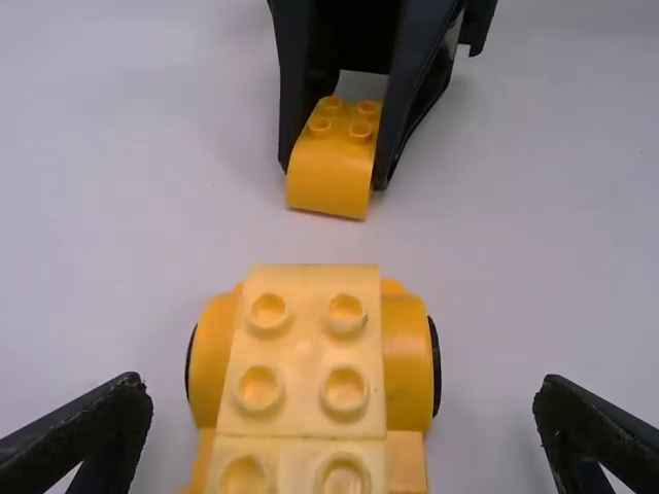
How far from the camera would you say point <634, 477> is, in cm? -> 6.5 cm
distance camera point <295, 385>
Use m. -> 0.080 m
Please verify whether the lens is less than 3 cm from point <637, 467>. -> No
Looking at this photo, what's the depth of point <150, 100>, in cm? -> 22.2 cm
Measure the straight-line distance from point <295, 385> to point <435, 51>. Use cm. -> 12.4 cm
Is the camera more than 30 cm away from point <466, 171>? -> No
